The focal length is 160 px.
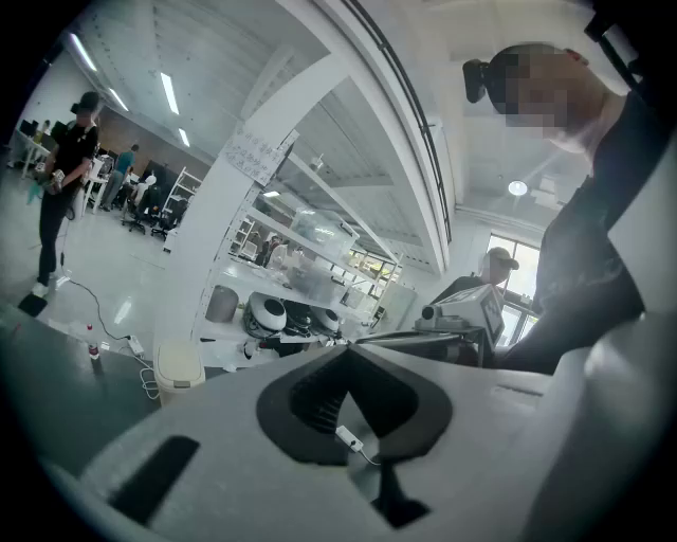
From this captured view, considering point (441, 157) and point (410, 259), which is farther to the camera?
point (410, 259)

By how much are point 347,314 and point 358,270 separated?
2.030 ft

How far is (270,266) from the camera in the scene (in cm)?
154.5

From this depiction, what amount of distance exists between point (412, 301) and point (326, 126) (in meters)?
4.540

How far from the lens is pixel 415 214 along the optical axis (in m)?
2.358

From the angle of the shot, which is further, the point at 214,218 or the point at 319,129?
the point at 319,129

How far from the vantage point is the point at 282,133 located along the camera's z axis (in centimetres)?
71.2

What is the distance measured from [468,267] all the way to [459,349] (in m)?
5.357

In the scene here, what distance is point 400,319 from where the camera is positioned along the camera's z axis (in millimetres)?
4352

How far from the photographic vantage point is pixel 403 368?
0.236 feet

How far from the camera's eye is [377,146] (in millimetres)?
1448

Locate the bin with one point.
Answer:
(179,366)

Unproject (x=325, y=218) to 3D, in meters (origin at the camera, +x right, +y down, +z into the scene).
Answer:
(-0.155, -0.446, 1.409)

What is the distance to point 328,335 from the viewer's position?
5.440 feet

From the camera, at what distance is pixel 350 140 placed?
185.3cm

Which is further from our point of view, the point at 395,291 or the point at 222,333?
the point at 395,291

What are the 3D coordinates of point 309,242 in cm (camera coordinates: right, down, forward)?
(-25.1, -18.9, 119.7)

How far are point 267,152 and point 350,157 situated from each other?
195.8 centimetres
